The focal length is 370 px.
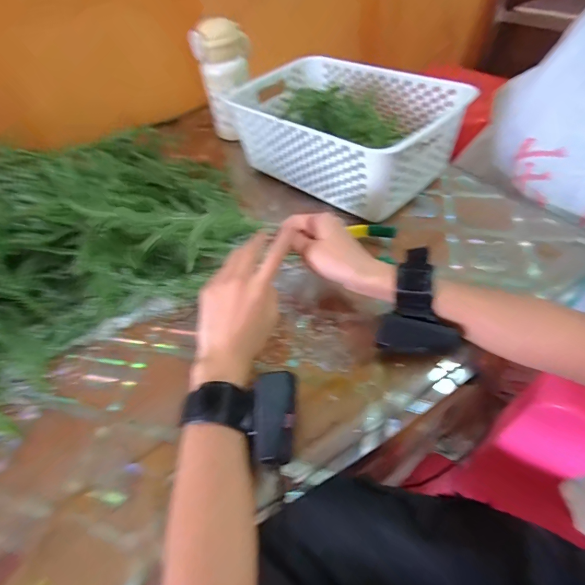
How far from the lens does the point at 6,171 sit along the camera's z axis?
543 millimetres

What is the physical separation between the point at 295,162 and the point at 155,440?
394 millimetres

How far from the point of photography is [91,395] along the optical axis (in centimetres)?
37.4

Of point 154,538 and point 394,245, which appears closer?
point 154,538

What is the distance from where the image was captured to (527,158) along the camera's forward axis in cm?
50.8

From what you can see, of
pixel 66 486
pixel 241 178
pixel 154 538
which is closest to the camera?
pixel 154 538

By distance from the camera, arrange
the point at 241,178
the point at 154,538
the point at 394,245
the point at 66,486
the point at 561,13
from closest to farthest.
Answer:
the point at 154,538 → the point at 66,486 → the point at 394,245 → the point at 241,178 → the point at 561,13

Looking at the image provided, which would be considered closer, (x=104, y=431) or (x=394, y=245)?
(x=104, y=431)

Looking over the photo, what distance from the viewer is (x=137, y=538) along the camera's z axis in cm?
29.2

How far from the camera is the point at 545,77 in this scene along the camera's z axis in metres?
0.473

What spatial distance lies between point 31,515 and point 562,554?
0.486 meters

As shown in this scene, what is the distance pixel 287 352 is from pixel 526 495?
1.202ft

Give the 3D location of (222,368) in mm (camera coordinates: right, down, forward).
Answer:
(-63, 68, 333)

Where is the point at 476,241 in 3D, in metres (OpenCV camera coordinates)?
(0.226, -0.063, 0.458)

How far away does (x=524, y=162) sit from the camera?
1.677ft

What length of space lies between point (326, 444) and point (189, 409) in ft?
0.403

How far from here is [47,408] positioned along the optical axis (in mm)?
369

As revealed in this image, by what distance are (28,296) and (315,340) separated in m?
0.337

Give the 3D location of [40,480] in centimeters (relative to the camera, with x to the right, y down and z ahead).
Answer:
(-22.2, 16.6, 32.8)

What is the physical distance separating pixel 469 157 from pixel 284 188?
414 mm

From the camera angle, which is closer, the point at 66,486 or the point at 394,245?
the point at 66,486

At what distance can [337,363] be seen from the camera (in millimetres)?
374

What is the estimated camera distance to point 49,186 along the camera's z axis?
51.7cm
